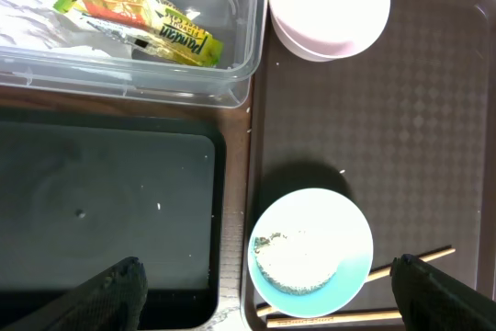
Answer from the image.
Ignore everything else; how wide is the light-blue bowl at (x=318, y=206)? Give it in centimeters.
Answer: 11.8 cm
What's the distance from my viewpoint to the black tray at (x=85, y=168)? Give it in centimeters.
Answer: 28.5 cm
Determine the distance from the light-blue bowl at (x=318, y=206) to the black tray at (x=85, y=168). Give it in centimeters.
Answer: 23.1 cm
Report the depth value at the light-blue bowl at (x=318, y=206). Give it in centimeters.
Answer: 30.7 cm
